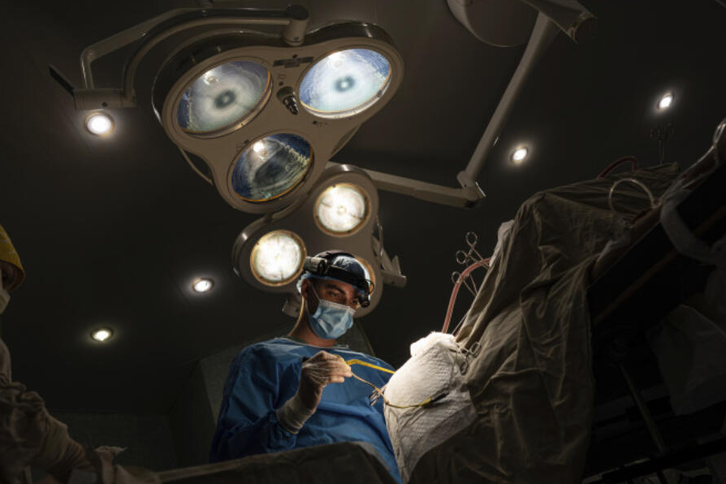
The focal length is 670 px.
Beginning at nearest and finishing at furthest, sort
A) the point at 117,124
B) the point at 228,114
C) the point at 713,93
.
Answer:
1. the point at 228,114
2. the point at 117,124
3. the point at 713,93

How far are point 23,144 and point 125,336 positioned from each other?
4.49ft

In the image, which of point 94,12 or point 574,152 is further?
point 574,152

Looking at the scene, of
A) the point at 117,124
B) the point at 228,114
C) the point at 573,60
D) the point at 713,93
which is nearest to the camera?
the point at 228,114

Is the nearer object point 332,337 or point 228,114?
point 228,114

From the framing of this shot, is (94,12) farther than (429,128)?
No

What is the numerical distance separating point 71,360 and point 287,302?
151 centimetres

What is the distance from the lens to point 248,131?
7.47 ft

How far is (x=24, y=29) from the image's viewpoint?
235 centimetres

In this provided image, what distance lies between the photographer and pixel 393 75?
7.49 feet

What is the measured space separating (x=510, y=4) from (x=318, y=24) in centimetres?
76

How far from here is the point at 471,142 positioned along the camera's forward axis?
3349mm

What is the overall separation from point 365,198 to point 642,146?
1883 millimetres

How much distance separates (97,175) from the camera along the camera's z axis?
9.27 ft

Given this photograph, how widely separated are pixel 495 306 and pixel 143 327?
2.30m

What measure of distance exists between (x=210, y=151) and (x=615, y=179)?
1.30 m

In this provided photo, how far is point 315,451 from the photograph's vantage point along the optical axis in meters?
1.27

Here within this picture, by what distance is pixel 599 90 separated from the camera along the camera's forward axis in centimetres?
333

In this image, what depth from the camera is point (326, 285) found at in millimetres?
2916

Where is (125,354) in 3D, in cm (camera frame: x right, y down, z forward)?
(-135, 64, 381)

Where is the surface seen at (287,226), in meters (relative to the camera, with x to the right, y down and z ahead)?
(-0.30, -0.06, 2.70)

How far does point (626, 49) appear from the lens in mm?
3209

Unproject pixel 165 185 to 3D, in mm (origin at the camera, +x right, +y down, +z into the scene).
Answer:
(-866, -246, 2947)
